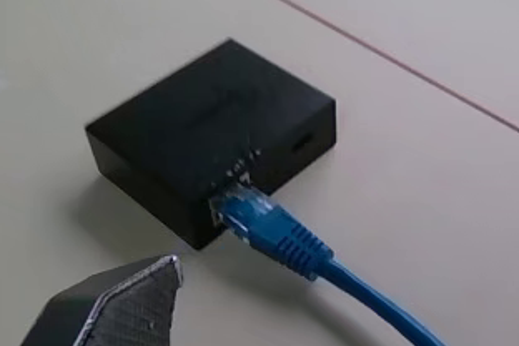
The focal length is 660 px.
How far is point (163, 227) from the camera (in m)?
0.180
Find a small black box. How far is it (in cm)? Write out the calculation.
Position in the image: (232, 117)
Edges: (132, 197), (289, 74)
Apparent size = sqrt((289 - 132)^2 + (197 - 74)^2) = 199 px
True size ≈ 5.7 cm
Depth = focal length * true size / apparent size = 660 * 5.7 / 199 = 18.9 cm
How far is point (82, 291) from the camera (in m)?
0.081
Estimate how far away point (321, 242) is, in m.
0.163
